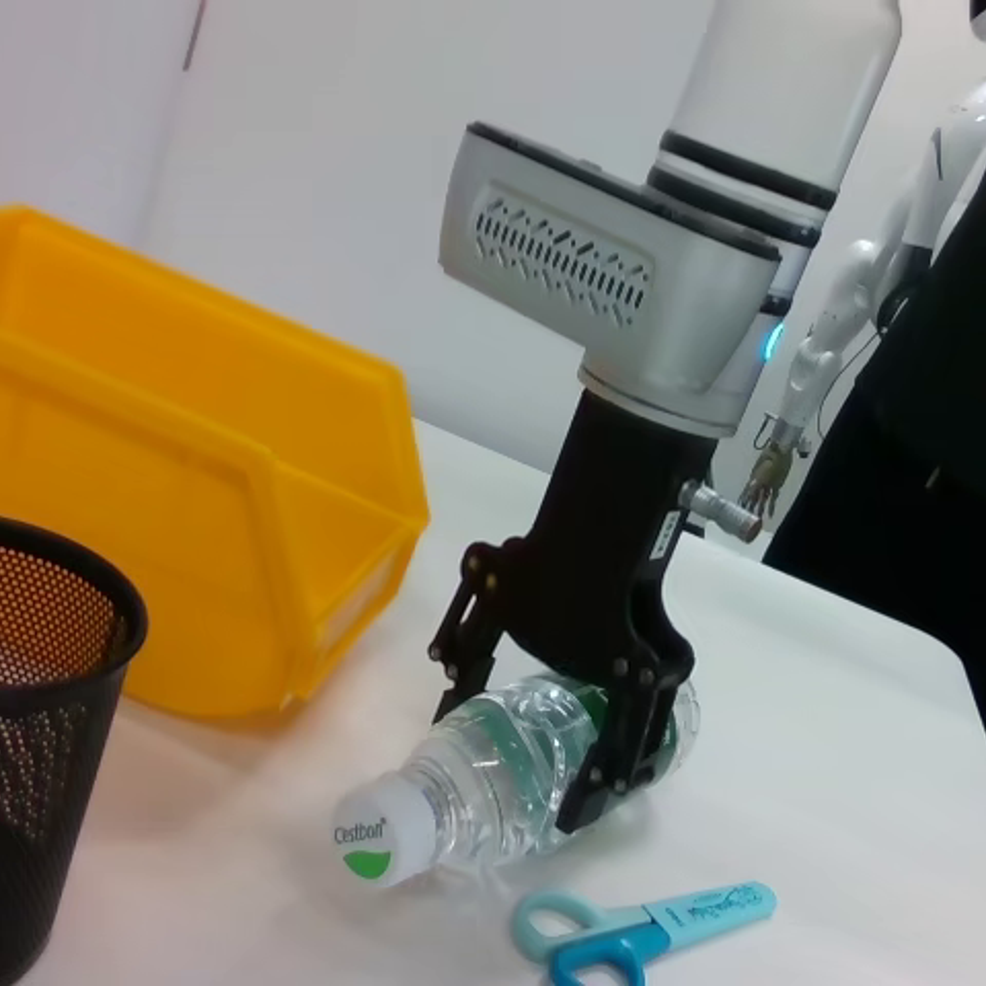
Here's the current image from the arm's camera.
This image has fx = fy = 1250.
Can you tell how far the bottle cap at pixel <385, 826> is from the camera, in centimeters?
39.1 centimeters
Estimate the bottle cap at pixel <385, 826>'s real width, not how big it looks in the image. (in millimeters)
31 millimeters
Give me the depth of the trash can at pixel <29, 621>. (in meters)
0.351 meters
